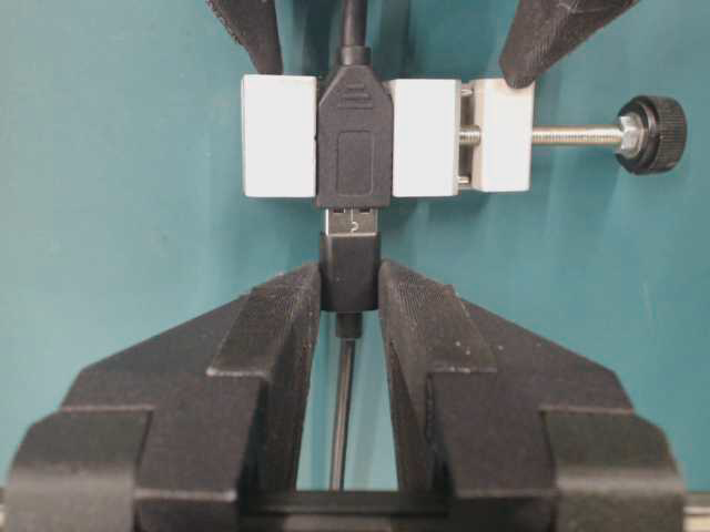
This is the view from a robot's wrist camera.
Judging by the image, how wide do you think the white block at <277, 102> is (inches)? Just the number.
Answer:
0.5
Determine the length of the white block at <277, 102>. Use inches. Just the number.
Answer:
0.9
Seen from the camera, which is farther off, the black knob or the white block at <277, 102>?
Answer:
black knob
